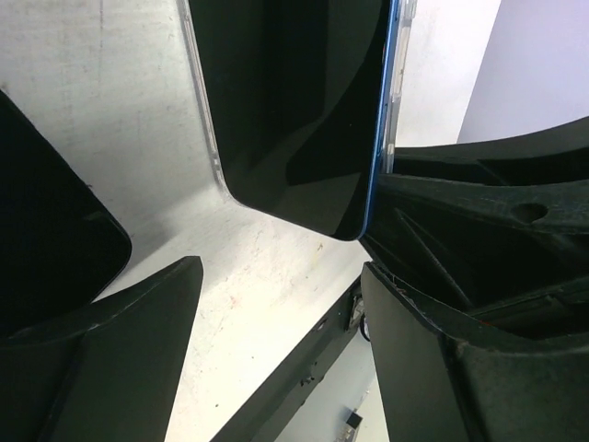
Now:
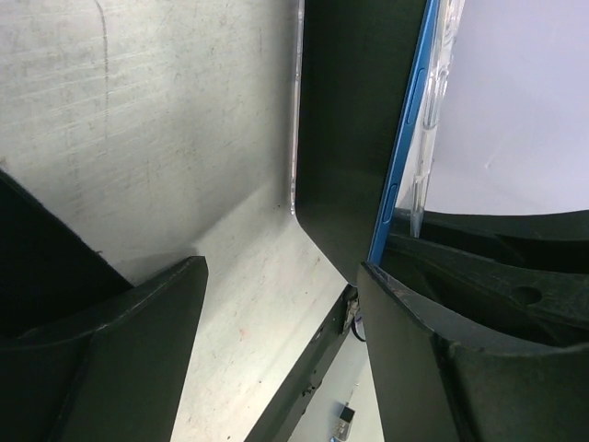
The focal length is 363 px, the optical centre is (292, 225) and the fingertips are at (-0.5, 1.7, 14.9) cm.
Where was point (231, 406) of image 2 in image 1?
[220, 374]
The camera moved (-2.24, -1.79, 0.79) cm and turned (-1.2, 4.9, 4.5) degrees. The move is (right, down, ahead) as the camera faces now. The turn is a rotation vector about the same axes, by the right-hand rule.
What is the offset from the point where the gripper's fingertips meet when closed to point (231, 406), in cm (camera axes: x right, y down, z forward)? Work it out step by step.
Match in image 1: (220, 374)
Lens distortion: small
Corrected for the turn = (220, 374) rotated by (1.2, -4.9, -4.5) degrees = (200, 374)
Disparity in y = 374 - 406 = -32 px
Pixels from centre = 374 - 225 = 149 px
Depth = (focal length × move down - pixels from centre × move ahead) / disparity = (363 × (-1.79) - 149 × 0.79) / (-32) = (-649.77 - 117.71) / (-32) = -767.48 / (-32) = 24.0 cm
Right of the camera = (x - centre x) × depth / focal length = (231 - 292) × 24.0 / 363 = -4.0 cm
Down from the camera = (y - centre y) × depth / focal length = (406 - 225) × 24.0 / 363 = 12.0 cm
From the fingertips = (right, down, depth) - fingertips = (-4.0, 12.0, 24.0) - (-0.5, 1.7, 14.9) = (-3.5, 10.3, 9.1) cm
Is that point where the fingertips would close? no
